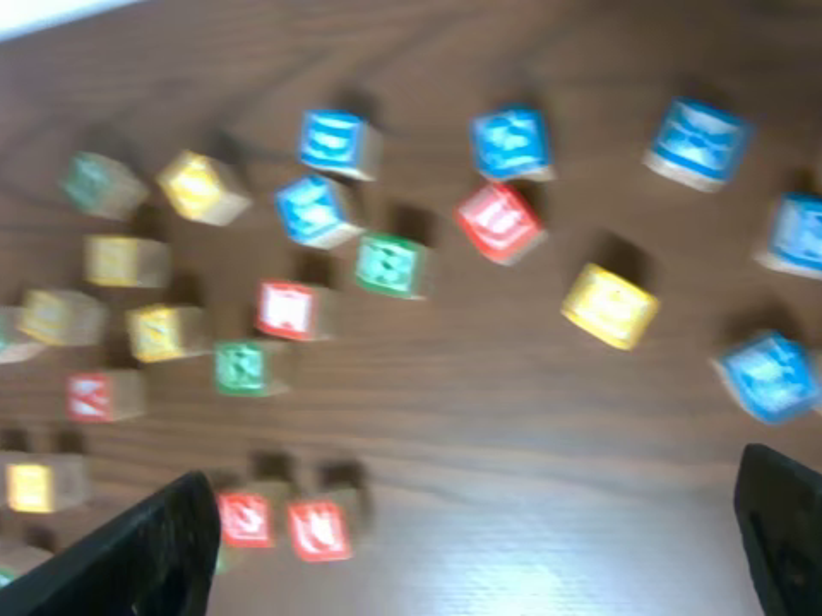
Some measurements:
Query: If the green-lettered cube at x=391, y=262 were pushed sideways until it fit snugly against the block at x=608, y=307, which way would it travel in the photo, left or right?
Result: Right.
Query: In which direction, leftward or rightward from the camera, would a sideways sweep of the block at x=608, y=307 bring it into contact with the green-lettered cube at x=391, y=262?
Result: Leftward.
